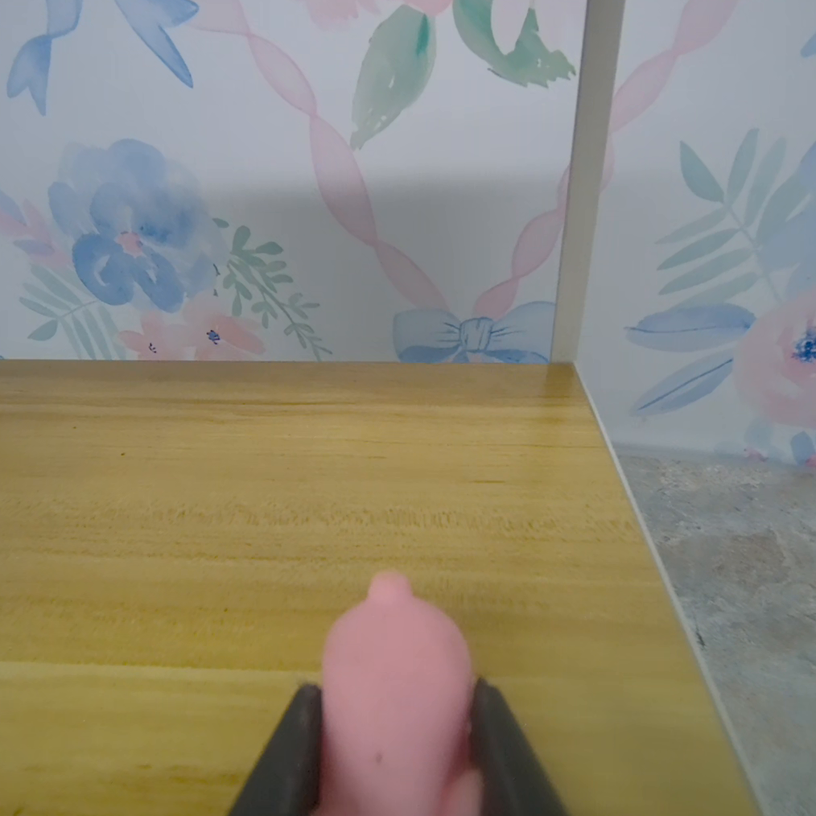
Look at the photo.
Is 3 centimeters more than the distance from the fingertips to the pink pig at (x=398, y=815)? Yes.
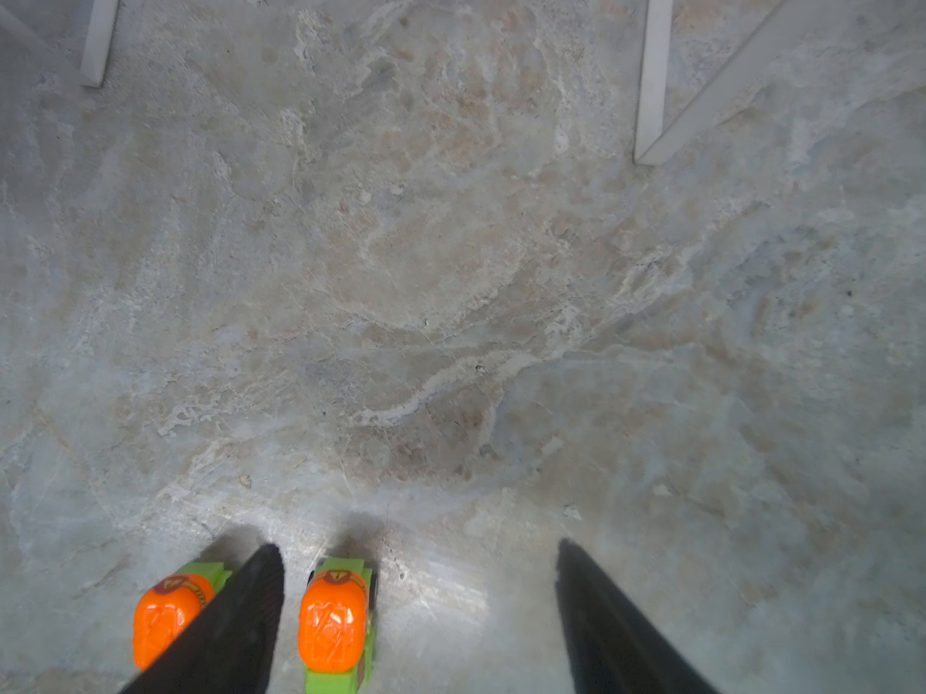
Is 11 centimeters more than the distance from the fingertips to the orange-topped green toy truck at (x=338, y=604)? Yes.
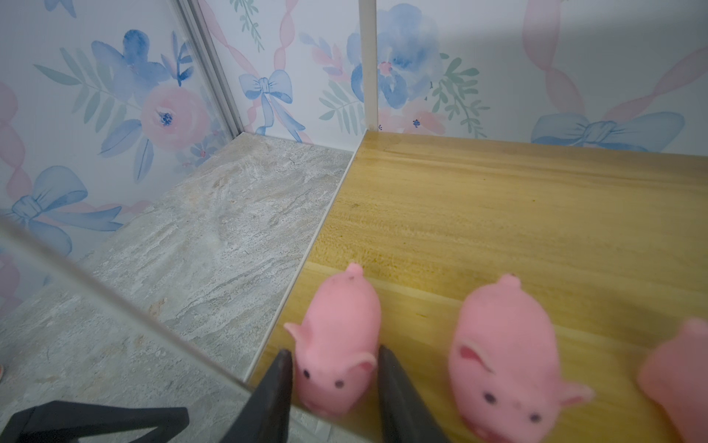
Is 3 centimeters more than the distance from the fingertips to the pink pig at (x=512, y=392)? No.
